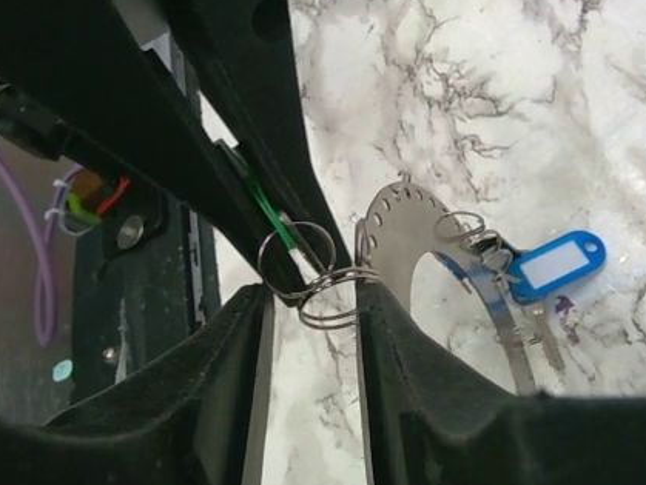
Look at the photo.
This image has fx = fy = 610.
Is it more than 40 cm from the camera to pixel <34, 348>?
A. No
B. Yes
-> B. Yes
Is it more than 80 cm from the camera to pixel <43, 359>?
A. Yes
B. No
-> B. No
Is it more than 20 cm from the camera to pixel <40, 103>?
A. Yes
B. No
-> B. No
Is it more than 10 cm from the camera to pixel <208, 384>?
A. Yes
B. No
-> B. No
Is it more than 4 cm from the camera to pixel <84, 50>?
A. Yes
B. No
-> A. Yes
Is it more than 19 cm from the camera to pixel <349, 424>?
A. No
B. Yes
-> B. Yes
